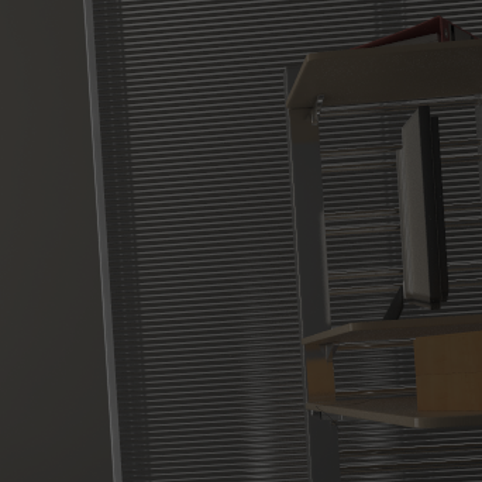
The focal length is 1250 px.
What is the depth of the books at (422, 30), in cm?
286.5
